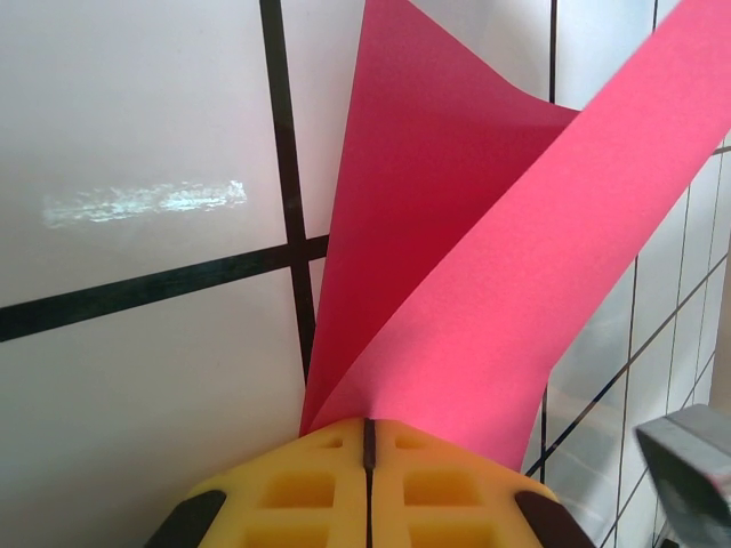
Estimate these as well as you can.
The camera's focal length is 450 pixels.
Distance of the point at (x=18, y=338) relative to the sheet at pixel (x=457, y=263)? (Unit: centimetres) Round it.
7 cm
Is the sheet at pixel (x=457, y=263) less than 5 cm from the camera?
Nope
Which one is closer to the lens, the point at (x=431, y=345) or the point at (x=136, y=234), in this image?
The point at (x=136, y=234)
